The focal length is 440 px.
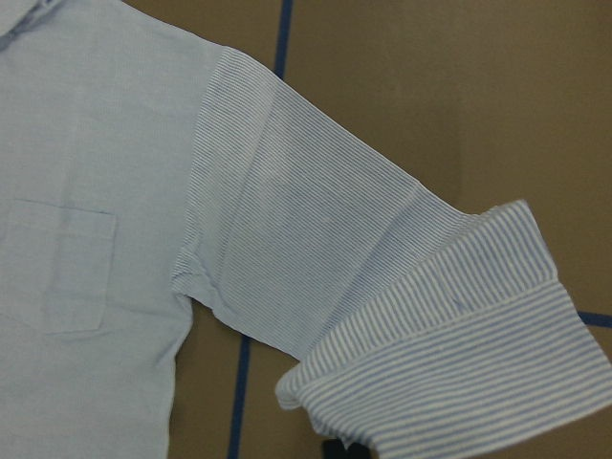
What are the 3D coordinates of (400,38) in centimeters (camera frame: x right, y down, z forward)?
(7.9, -16.0, 37.4)

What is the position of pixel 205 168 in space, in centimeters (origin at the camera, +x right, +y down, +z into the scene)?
(-9.0, -5.3, 39.2)

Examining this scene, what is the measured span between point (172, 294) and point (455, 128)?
281 millimetres

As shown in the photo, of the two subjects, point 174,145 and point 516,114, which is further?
point 174,145

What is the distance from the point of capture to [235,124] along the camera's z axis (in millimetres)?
388

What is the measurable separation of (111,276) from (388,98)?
289mm

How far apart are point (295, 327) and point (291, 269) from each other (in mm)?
50

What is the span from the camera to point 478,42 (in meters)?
0.36

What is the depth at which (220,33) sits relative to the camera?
394mm

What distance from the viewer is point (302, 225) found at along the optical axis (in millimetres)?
381

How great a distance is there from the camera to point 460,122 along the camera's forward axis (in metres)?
0.36

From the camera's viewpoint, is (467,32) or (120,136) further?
(120,136)

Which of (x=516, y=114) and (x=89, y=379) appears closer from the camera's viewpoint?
(x=516, y=114)

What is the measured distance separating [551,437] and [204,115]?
391 millimetres

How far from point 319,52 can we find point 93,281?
0.29 meters

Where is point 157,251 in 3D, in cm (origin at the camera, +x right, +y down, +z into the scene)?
(-13.2, 2.1, 38.9)

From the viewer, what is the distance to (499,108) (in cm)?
36.0

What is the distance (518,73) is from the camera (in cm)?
35.9

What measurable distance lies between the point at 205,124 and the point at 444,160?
0.21m

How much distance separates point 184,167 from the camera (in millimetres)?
392

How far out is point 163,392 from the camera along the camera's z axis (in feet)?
1.28
